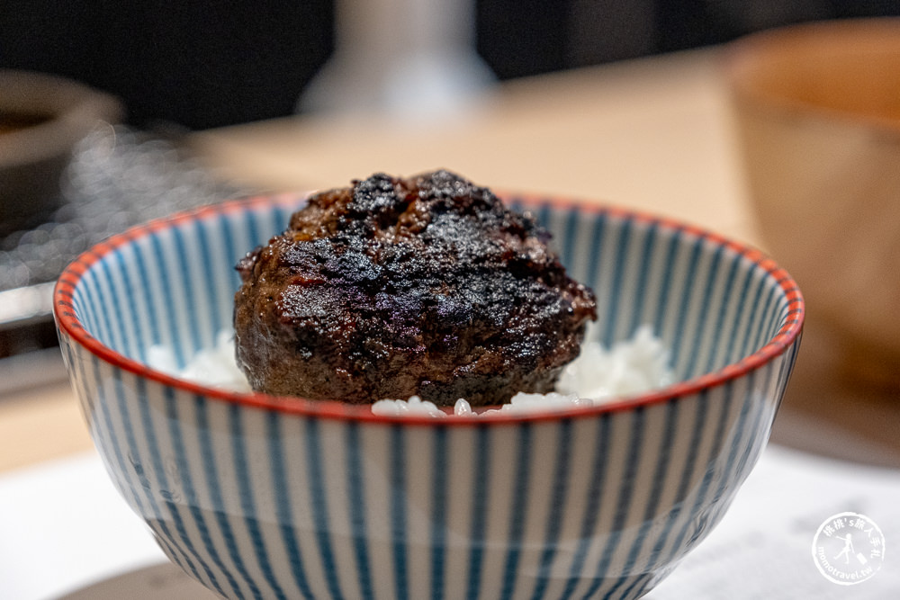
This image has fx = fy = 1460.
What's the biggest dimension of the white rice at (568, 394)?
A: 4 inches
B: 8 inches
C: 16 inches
A
